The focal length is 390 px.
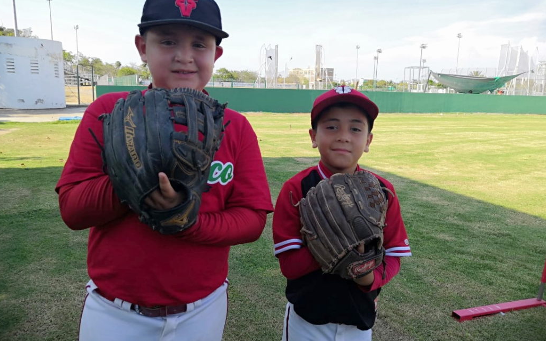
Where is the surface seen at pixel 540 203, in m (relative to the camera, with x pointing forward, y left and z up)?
(6.37, -4.41, -0.55)

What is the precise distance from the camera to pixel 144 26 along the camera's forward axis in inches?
55.5

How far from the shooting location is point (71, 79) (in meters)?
41.2

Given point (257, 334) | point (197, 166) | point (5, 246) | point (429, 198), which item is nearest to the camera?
point (197, 166)

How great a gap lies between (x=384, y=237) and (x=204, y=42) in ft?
3.76

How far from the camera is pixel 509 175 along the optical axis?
8441 mm

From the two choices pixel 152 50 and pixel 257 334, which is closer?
pixel 152 50

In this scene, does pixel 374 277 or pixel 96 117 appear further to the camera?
pixel 374 277

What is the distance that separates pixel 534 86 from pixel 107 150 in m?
49.8

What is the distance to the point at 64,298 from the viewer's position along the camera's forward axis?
10.1 ft

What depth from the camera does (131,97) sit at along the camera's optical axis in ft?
4.00

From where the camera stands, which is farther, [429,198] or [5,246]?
[429,198]

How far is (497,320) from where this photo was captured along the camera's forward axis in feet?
9.90

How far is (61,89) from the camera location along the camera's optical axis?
1035 inches

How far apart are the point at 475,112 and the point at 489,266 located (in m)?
34.4

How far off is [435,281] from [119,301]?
3.07 m

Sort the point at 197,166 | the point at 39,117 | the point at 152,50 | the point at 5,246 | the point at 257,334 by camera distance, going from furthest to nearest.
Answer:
the point at 39,117 > the point at 5,246 > the point at 257,334 > the point at 152,50 > the point at 197,166

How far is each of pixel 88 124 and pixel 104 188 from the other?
267 mm

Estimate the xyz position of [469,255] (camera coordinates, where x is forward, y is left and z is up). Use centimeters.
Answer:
(421, -215, -93)

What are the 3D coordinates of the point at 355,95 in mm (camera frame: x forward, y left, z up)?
(1772, -378, 344)

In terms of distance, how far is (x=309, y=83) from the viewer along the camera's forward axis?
3445cm

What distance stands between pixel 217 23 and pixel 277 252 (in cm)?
98

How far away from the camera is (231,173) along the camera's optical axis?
152cm
